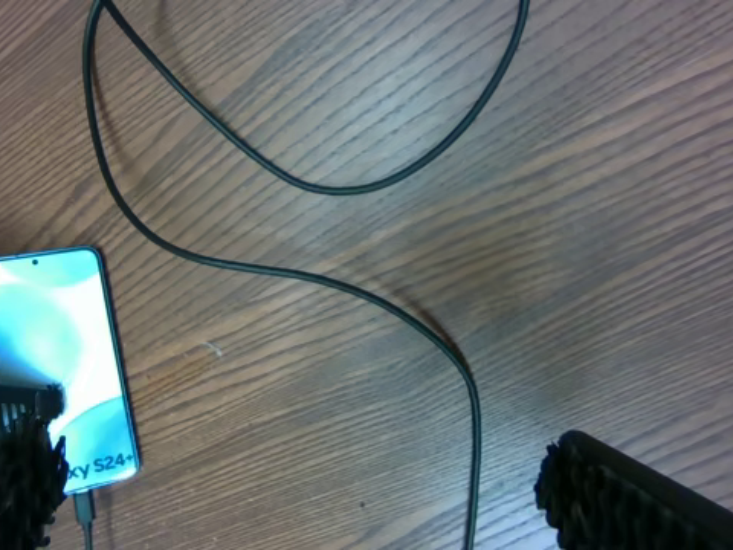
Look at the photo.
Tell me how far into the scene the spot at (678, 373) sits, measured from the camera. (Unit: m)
About 0.28 m

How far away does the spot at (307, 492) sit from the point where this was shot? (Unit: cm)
About 32 cm

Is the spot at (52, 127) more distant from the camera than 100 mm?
Yes

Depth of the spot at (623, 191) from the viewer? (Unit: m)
About 0.27 m

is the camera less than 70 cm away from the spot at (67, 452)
Yes

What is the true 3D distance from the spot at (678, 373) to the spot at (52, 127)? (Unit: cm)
About 40 cm

